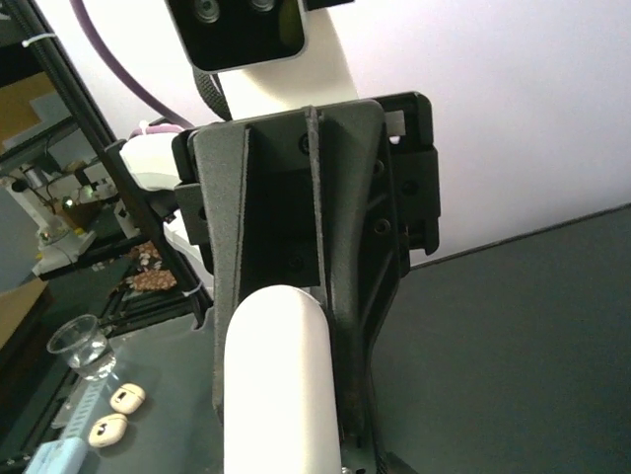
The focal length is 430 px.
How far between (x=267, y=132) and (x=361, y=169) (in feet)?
0.130

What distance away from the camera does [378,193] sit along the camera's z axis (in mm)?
150

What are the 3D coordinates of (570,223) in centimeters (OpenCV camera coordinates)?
(39.9, -2.1, 68.2)

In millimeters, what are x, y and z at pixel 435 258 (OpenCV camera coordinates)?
(216, 38, 783)

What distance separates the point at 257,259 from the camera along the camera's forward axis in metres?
0.138

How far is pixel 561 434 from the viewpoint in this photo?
1.400 ft

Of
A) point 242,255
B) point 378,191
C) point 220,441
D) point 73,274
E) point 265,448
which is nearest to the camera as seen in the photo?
point 265,448

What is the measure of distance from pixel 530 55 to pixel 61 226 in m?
1.302

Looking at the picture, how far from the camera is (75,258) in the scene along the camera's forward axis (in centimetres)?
126.0

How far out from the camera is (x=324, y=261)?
0.118m

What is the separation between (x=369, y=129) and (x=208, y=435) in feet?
1.771

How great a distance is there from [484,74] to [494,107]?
0.175 feet

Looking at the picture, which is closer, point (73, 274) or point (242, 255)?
point (242, 255)

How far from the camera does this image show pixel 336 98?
16.5cm

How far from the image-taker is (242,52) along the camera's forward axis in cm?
13.8

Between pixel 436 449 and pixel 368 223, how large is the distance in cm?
39.3

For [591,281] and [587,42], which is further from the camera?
[587,42]

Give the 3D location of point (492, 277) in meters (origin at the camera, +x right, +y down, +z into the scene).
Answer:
(0.261, 0.060, 0.640)

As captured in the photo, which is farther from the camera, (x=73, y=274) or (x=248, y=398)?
(x=73, y=274)

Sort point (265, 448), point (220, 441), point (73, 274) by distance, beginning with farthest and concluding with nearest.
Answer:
1. point (73, 274)
2. point (220, 441)
3. point (265, 448)

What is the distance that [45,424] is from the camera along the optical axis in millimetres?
687

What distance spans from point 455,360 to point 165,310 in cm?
58.2

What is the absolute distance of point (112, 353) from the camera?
77.9 cm
